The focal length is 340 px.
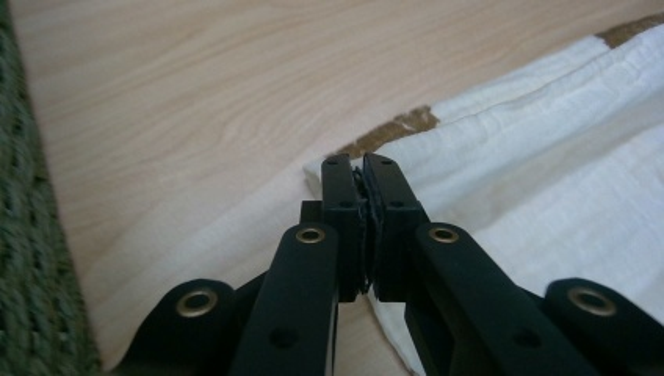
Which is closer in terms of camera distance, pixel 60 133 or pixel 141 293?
pixel 141 293

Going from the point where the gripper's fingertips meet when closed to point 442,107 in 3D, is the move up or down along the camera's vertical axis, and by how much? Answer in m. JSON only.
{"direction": "up", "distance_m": 0.044}

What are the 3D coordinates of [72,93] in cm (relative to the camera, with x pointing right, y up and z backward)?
(-13.4, 4.9, -17.4)

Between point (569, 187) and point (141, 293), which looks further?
point (569, 187)

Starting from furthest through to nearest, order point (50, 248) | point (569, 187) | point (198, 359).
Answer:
point (569, 187)
point (50, 248)
point (198, 359)

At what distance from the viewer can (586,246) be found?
0.473ft

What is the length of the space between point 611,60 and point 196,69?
0.223m

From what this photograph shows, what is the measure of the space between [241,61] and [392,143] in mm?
96

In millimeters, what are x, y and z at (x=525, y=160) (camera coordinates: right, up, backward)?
(93, 13, -163)

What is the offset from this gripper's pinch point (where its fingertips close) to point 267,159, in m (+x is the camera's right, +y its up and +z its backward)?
(-0.040, 0.016, -0.048)

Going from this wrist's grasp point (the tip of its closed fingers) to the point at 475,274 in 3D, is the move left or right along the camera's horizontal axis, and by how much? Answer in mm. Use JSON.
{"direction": "right", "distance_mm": 17}

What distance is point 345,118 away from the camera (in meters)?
0.171

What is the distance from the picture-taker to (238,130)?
0.166 metres

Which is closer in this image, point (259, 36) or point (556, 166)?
point (556, 166)

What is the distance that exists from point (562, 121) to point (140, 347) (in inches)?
7.63

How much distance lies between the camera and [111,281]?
133 mm

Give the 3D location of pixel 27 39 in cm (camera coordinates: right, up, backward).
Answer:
(-17.2, 8.3, -19.0)

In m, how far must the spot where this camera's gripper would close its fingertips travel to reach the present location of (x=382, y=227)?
0.029

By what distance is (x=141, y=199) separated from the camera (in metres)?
0.149

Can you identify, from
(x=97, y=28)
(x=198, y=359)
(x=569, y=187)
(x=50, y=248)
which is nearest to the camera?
(x=198, y=359)

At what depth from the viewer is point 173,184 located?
6.00 inches

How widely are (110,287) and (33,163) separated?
0.217 ft

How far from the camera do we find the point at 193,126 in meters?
0.167

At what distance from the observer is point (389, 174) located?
0.327ft

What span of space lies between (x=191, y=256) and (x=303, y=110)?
0.087 metres

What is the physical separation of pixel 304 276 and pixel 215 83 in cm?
14.7

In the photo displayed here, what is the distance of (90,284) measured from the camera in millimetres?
132
